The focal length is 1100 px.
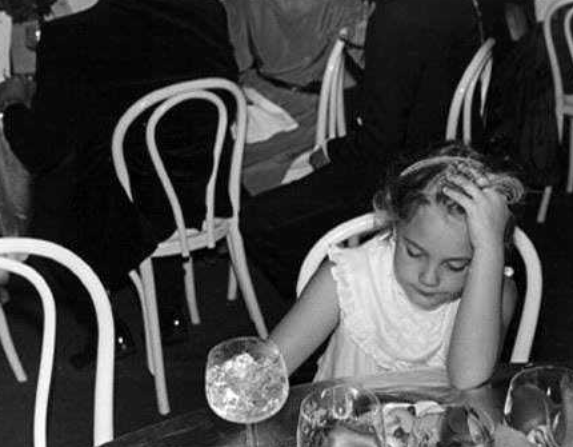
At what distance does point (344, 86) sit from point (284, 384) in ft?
10.6

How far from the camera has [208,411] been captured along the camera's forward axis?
145 cm

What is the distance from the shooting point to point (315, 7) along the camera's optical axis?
4.14 metres

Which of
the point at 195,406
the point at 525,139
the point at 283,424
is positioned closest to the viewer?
the point at 283,424

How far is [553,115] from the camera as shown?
4.42 metres

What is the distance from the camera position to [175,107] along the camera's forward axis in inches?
116

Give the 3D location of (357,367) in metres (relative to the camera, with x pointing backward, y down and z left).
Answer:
(-1.84, 0.24, -0.12)

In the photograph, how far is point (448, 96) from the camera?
2940 mm

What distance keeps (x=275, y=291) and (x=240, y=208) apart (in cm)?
77

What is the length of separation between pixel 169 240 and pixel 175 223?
0.16 ft

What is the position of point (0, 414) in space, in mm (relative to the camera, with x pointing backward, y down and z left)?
(-3000, 517, 775)

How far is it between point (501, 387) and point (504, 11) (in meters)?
4.04

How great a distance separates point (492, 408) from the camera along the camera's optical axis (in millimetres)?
1393

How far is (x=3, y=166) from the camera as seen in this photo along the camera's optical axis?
10.6 feet

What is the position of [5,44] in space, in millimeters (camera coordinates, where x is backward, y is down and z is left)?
(-3476, -565, 887)

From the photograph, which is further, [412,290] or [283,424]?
[412,290]

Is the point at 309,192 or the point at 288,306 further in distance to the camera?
the point at 288,306

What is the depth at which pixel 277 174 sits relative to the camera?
347 centimetres

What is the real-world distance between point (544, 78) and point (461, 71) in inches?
63.0

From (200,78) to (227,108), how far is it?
111mm

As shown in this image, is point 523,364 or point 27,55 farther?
point 27,55

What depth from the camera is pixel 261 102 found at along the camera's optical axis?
145 inches

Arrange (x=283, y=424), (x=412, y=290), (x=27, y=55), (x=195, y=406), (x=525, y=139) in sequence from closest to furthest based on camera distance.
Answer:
(x=283, y=424), (x=412, y=290), (x=195, y=406), (x=27, y=55), (x=525, y=139)
